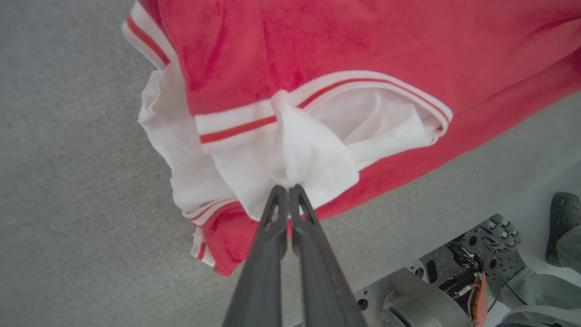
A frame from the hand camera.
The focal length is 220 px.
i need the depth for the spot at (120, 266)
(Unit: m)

roughly 0.158 metres

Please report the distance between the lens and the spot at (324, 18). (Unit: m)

roughly 0.148 metres

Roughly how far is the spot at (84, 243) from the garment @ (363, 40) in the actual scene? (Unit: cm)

roughly 24.4 centimetres

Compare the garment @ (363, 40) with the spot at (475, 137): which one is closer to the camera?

the garment @ (363, 40)

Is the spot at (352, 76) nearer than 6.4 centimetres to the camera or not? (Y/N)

N

